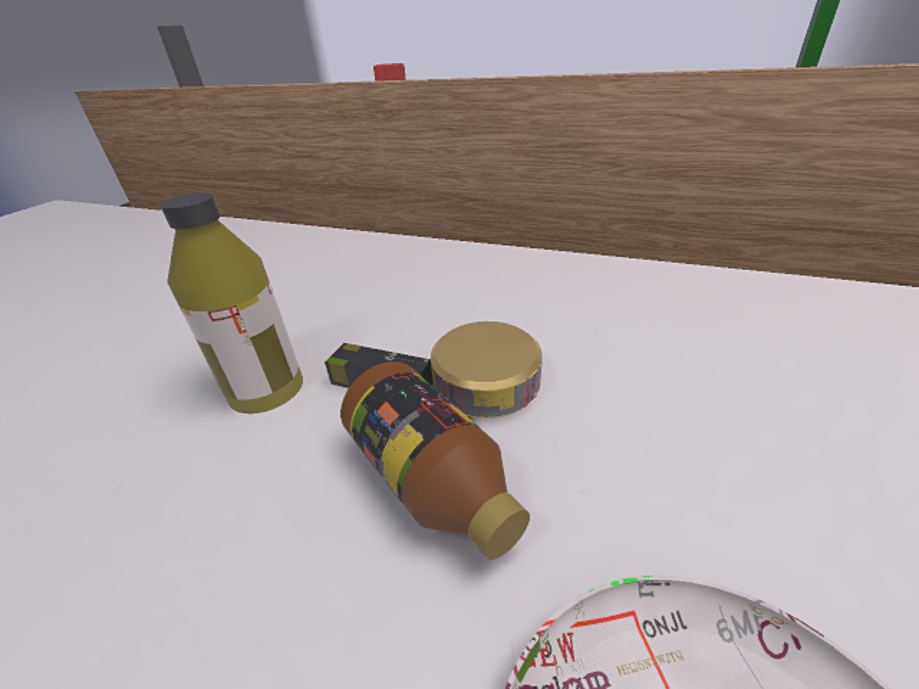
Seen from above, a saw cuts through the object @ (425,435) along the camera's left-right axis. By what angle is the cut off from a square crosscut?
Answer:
35°.
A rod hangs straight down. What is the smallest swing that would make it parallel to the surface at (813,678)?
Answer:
60°.
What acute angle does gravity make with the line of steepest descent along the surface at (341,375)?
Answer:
0°.
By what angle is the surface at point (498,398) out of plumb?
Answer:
0°.
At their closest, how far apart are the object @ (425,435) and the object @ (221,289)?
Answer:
8cm.
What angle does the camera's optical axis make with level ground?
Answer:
36°.
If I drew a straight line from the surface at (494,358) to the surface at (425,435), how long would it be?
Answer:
11cm.
